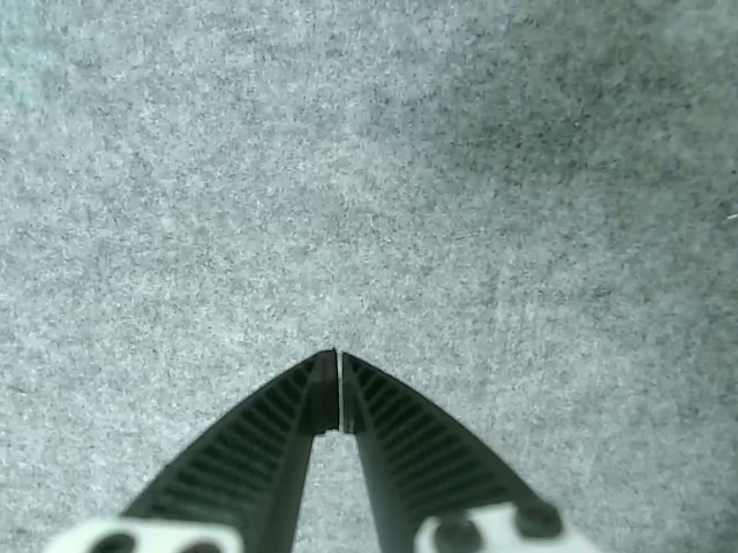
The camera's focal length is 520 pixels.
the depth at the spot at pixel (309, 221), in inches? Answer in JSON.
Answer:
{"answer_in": 8}
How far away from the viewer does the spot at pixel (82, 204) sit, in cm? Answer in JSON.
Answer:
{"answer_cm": 22}
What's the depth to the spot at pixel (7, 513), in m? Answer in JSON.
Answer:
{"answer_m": 0.27}
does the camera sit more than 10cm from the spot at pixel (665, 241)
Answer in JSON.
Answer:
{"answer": true}
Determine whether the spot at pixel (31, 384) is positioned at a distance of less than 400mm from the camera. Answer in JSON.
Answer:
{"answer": true}
